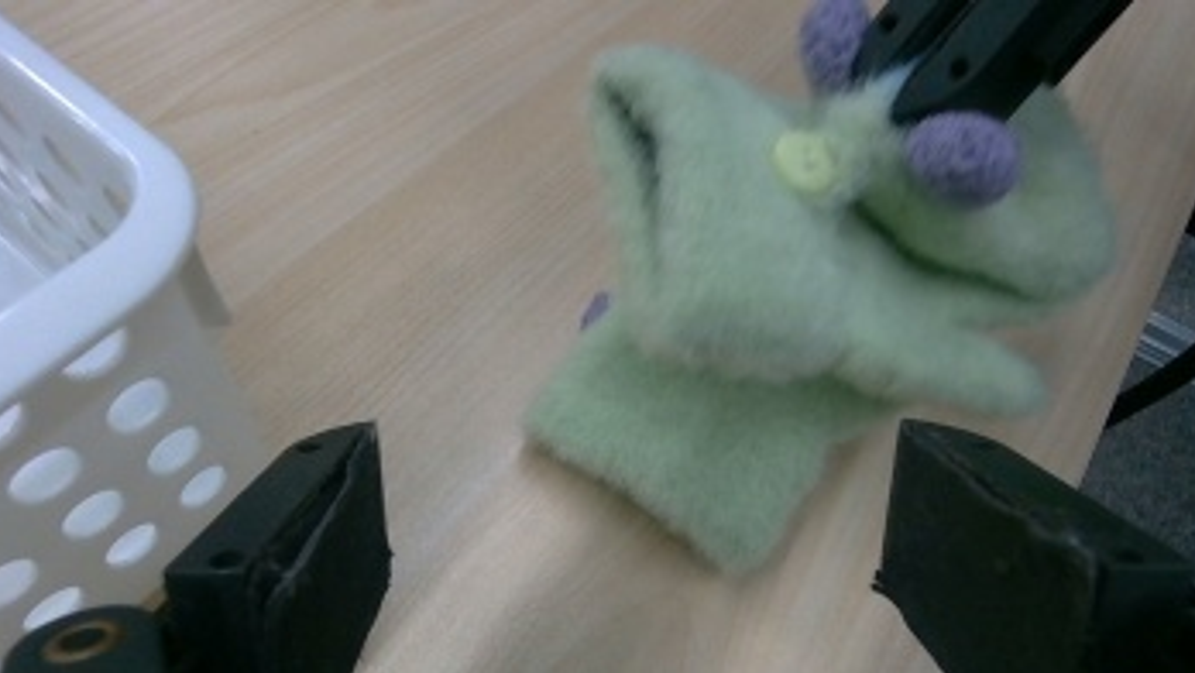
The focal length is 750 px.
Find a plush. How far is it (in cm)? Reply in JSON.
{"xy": [818, 286], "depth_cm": 12.0}
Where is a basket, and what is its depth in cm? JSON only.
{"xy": [56, 448], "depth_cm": 10.1}
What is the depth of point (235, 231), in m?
0.197
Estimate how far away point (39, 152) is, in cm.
11.9
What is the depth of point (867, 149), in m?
0.121
